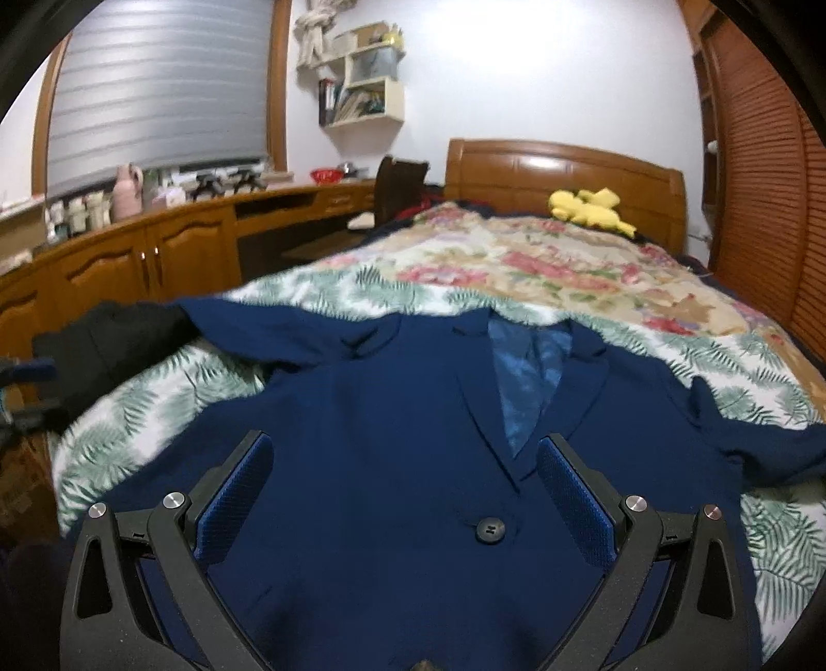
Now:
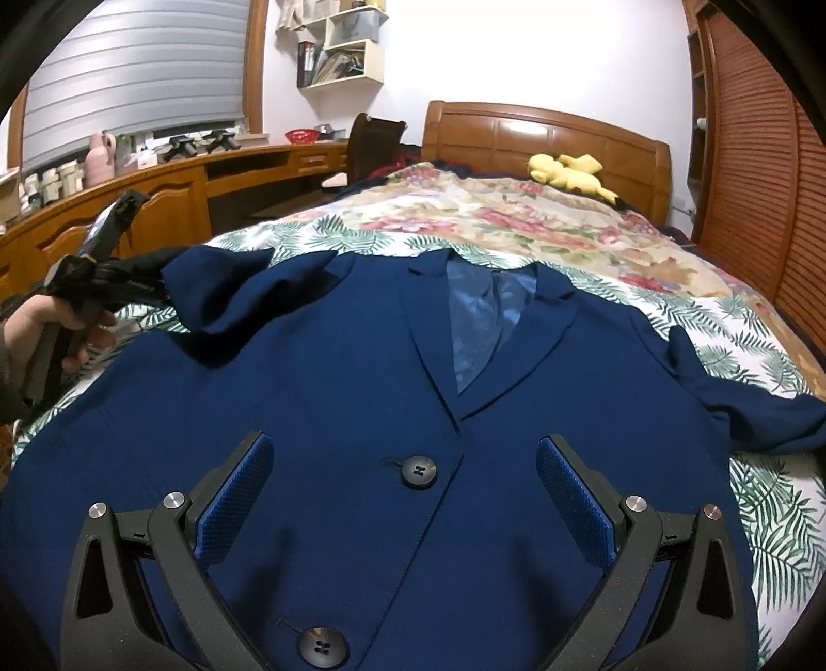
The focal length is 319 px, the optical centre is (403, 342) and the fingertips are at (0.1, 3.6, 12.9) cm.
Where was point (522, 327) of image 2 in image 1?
[562, 387]
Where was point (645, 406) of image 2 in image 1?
[670, 457]
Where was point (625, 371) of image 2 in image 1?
[653, 426]
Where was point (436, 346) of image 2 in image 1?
[487, 408]
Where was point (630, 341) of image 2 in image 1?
[657, 396]
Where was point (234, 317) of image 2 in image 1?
[287, 371]
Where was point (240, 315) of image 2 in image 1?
[293, 369]
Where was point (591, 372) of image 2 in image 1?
[624, 429]
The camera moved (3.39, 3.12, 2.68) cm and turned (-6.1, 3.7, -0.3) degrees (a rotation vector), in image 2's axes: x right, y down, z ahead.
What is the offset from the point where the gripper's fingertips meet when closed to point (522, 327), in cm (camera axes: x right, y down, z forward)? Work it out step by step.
Match in image 1: (562, 387)
Lens distortion: too large to triangulate
Depth by eye ≈ 29.9 cm
Right of the camera ≈ 11.7 cm
Down from the camera ≈ -1.5 cm
Offset = (right, down, depth) - fingertips = (11.7, -1.5, 29.9) - (0.1, 3.6, 12.9) = (11.6, -5.1, 17.0) cm
Between the fingers? no
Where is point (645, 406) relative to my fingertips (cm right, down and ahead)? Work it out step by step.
Match in image 1: (670, 457)
Lens distortion: too large to triangulate
Depth by eye ≈ 18.7 cm
Right of the camera ≈ 18.4 cm
Down from the camera ≈ 4.9 cm
Offset = (right, down, depth) - fingertips = (18.4, 4.9, 18.7) - (0.1, 3.6, 12.9) = (18.3, 1.3, 5.8) cm
Between the fingers? no
